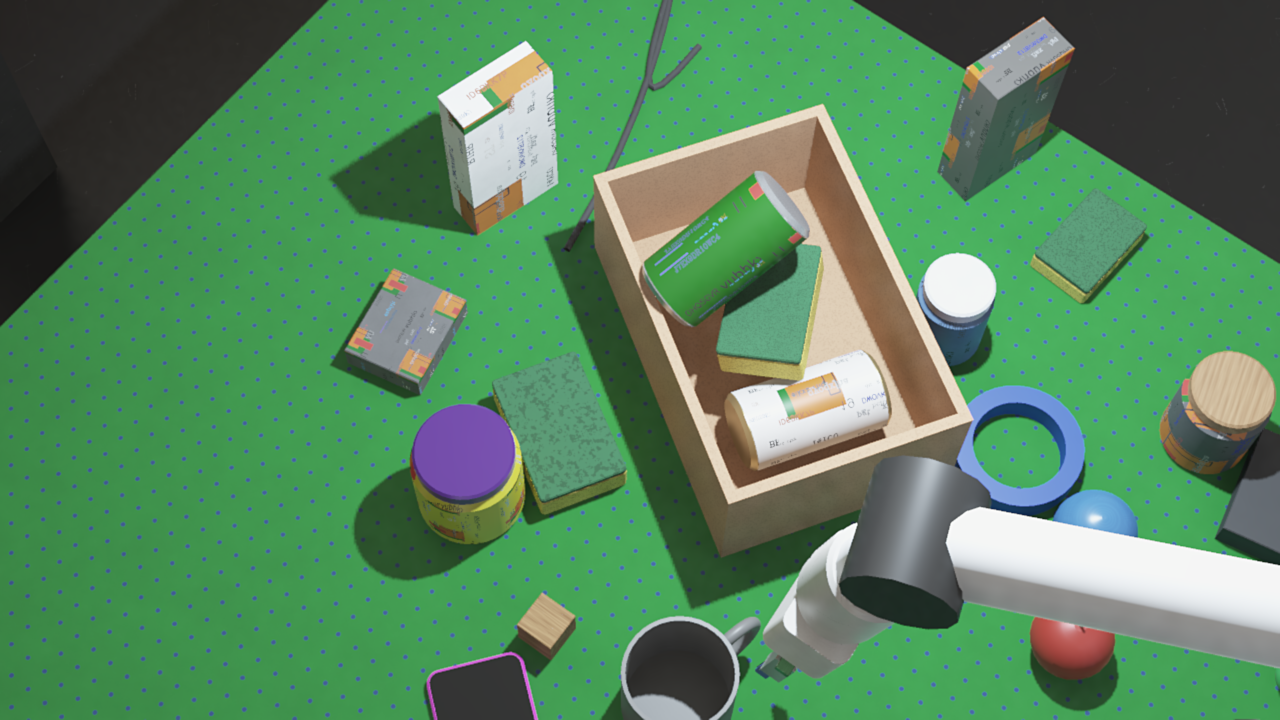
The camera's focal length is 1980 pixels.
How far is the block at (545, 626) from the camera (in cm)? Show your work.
True span ≈ 3.8 cm
Opposite edges: (532, 645), (561, 606)
Span in the image = sqrt((561 - 532)^2 + (645 - 606)^2) = 49 px
Distance from the camera = focal length * true span / span in the image = 1980 * 3.8 / 49 = 153.6 cm
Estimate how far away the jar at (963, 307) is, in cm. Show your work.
True span ≈ 7.5 cm
Opposite edges: (940, 258), (979, 340)
Span in the image = sqrt((979 - 940)^2 + (340 - 258)^2) = 91 px
Distance from the camera = focal length * true span / span in the image = 1980 * 7.5 / 91 = 163.2 cm
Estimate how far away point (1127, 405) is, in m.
1.649
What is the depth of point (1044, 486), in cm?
159.2
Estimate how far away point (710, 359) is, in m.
1.659
